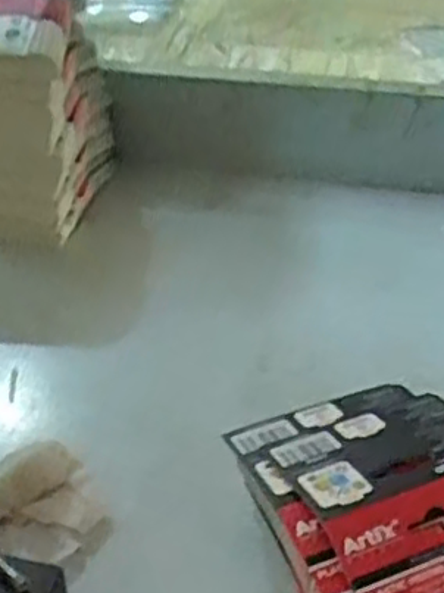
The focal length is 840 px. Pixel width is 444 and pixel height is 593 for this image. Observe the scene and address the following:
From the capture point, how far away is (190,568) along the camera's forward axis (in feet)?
1.401

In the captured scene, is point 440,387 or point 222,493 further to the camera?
point 440,387

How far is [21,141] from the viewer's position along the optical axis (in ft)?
2.011

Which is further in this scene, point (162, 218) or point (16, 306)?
point (162, 218)

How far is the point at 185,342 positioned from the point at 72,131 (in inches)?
7.53

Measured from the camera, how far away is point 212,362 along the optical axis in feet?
1.808

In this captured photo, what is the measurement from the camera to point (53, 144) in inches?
24.35

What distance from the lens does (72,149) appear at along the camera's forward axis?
0.642 m

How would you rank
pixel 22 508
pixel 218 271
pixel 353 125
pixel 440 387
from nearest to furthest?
pixel 22 508 < pixel 440 387 < pixel 218 271 < pixel 353 125

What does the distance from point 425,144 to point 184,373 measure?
0.981ft

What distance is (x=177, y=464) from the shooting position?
1.591 feet

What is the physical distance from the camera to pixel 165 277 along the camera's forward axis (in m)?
0.606

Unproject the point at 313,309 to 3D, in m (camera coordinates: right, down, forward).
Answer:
(0.064, 0.010, 0.595)

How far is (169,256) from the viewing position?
24.78 inches

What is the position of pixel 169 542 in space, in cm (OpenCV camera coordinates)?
(-2.8, 13.2, 44.1)

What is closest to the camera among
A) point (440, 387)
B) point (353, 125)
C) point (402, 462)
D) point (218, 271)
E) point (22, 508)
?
point (402, 462)

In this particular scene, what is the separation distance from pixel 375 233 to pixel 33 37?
0.284 meters

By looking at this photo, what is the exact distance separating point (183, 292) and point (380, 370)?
0.487 feet

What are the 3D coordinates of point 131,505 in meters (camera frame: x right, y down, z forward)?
(-0.050, 0.115, 0.456)

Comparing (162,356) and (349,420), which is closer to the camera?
(349,420)

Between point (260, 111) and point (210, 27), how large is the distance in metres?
0.151

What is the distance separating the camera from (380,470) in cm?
38.1

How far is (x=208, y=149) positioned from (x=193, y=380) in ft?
0.827
